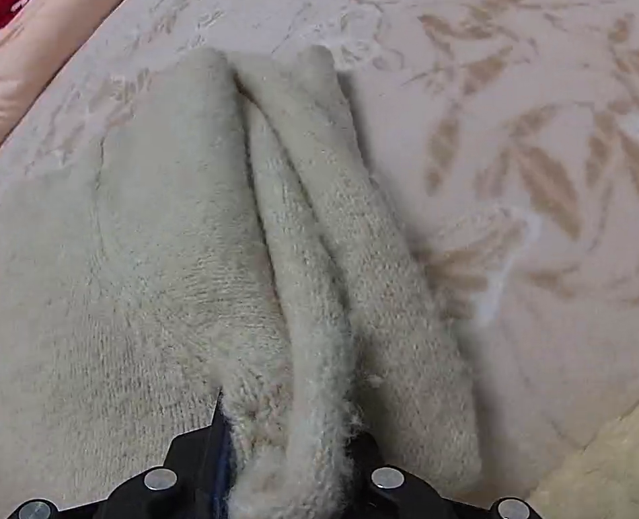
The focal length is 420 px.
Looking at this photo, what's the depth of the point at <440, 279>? It's about 14.4 cm away.
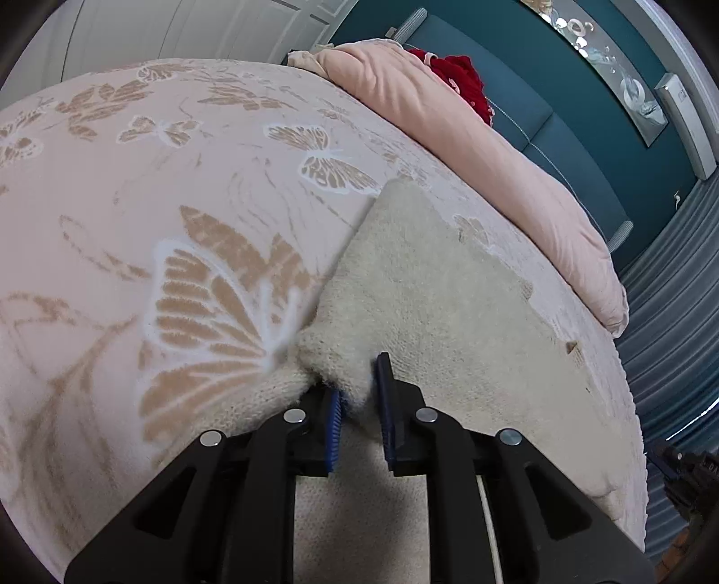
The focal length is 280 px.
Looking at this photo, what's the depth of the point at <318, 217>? It's about 17.6 cm away.
